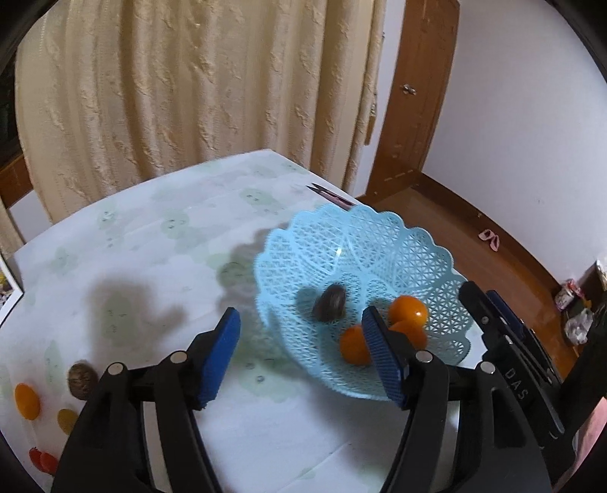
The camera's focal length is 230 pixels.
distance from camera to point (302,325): 207 millimeters
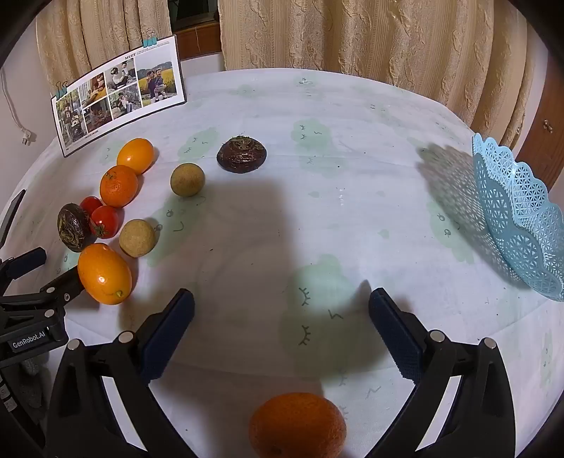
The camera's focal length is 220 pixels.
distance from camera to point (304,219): 146 millimeters
